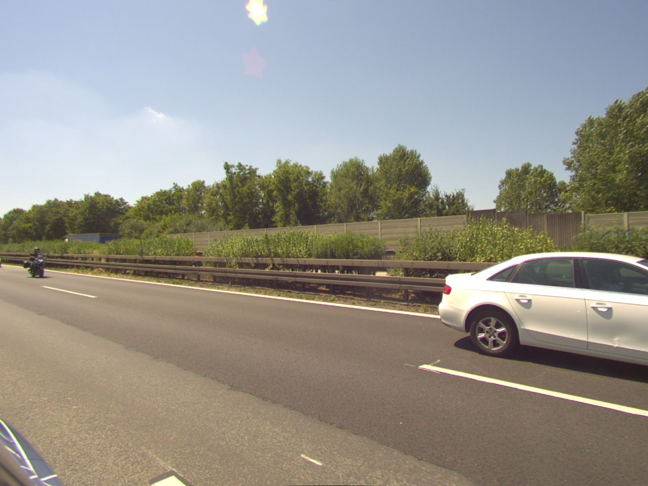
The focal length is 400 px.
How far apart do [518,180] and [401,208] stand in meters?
12.1

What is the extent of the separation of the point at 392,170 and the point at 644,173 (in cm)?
2675

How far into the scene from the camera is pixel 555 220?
999 inches

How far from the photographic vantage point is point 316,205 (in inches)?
1908

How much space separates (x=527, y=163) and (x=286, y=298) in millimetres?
37221

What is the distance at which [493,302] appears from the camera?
5.49 meters

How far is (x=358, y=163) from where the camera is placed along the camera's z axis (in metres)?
52.3

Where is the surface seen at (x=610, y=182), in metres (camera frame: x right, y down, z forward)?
(21.29, -4.41, 29.41)

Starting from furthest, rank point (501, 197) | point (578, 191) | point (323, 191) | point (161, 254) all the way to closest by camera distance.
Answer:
point (323, 191) → point (501, 197) → point (578, 191) → point (161, 254)

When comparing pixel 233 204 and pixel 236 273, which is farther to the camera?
pixel 233 204

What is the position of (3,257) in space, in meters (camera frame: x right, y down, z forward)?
(-35.59, 1.56, 46.09)

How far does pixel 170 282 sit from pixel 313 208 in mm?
31663

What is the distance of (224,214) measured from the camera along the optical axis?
66642 mm

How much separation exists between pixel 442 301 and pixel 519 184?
41.5 metres

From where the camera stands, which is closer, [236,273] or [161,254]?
[236,273]

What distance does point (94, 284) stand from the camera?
1849 centimetres

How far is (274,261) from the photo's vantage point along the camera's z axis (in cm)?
1413

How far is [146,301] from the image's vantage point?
39.9 feet

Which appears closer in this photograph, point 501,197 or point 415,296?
point 415,296

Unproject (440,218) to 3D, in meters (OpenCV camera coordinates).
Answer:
(9.22, -1.88, 31.84)

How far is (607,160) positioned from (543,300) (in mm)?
32793

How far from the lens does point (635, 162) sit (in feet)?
93.0

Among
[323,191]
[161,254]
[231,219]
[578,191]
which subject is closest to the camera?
[161,254]
